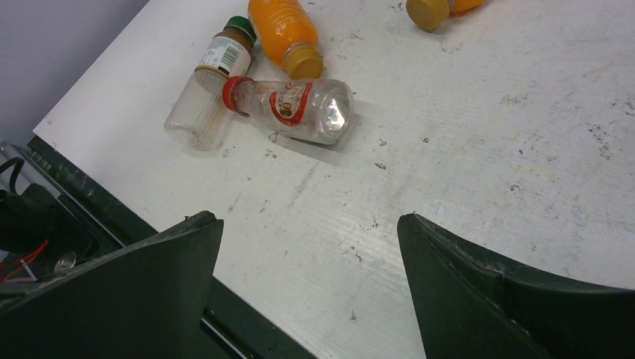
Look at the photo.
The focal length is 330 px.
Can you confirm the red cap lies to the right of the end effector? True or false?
false

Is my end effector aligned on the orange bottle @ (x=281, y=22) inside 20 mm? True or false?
false

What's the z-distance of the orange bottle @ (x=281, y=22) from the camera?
339 mm

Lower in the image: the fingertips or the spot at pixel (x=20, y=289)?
the spot at pixel (x=20, y=289)

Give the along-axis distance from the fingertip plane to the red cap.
222 mm

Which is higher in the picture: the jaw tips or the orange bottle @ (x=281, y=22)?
the orange bottle @ (x=281, y=22)

